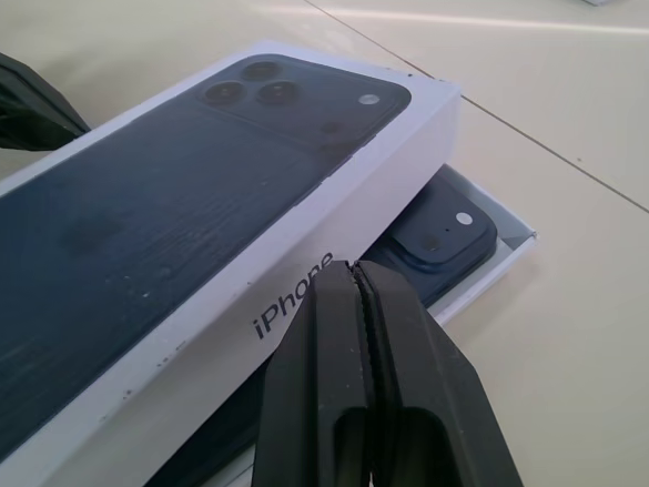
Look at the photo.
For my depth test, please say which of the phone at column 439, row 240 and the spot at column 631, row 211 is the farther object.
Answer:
the spot at column 631, row 211
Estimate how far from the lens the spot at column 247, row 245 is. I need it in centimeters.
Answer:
10 centimeters
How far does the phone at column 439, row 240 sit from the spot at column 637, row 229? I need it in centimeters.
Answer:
10 centimeters
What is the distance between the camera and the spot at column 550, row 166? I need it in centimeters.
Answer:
21 centimeters
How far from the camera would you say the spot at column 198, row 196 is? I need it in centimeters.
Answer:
11 centimeters
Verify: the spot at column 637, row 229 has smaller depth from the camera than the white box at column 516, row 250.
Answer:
no
